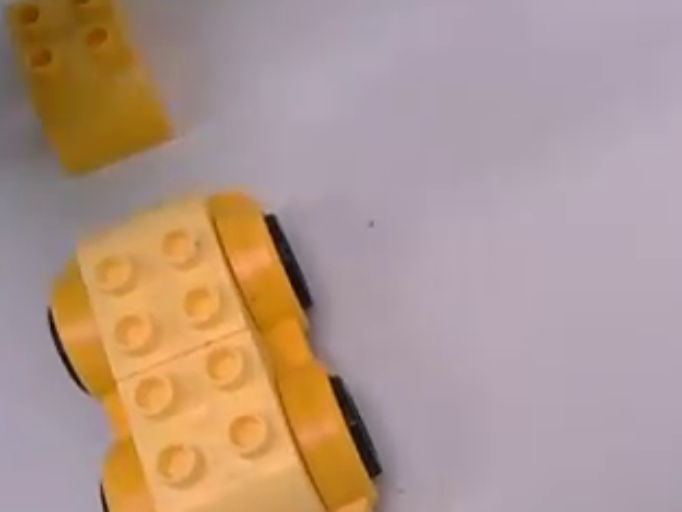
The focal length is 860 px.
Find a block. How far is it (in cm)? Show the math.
Pixel: (92, 92)
Edges: (29, 95), (136, 51)
Size in pixels = √((136 − 29)² + (95 − 51)²) = 116 px
Real size ≈ 3.2 cm
Depth = focal length × real size ÷ size in pixels = 860 × 3.2 ÷ 116 = 23.7 cm
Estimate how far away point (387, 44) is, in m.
0.259
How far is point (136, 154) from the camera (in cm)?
25.1
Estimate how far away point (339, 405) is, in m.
0.191
